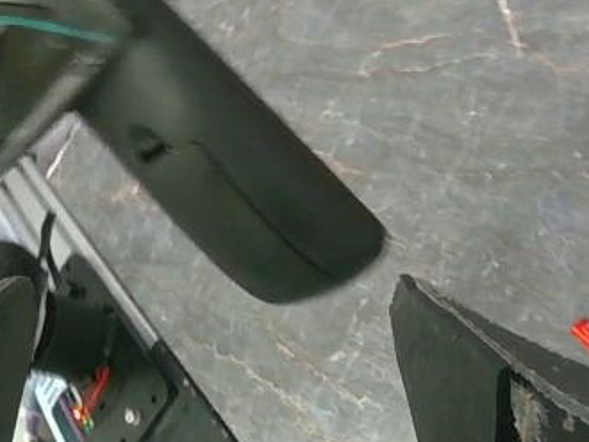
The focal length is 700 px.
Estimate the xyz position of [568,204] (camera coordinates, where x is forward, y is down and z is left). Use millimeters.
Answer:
(370, -9, -138)

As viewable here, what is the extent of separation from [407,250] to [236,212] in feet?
0.824

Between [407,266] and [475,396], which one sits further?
[407,266]

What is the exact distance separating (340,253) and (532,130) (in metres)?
0.248

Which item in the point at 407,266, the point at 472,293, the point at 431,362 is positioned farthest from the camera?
the point at 407,266

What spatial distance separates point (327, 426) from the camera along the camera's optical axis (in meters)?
0.410

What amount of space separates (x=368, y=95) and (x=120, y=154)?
0.315 m

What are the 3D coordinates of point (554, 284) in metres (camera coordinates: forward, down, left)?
(0.361, 0.031, -0.128)

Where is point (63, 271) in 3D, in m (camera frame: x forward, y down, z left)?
(0.614, 0.046, 0.209)

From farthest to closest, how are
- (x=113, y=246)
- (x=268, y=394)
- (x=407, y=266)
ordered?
(x=113, y=246) → (x=268, y=394) → (x=407, y=266)

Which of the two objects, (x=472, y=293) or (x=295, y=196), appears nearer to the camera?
(x=295, y=196)

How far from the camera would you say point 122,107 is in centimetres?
17.1

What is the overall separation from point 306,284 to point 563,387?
104mm

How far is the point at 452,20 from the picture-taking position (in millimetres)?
456

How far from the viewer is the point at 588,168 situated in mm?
371

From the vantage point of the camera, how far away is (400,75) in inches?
18.33

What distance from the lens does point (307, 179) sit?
182 mm

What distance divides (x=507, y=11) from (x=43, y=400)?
46.8cm

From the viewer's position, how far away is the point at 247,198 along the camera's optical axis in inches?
6.96

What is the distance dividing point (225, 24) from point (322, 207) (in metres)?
0.460

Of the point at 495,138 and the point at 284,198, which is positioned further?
the point at 495,138

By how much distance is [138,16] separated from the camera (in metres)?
0.156

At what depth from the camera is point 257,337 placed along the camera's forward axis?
1.519ft
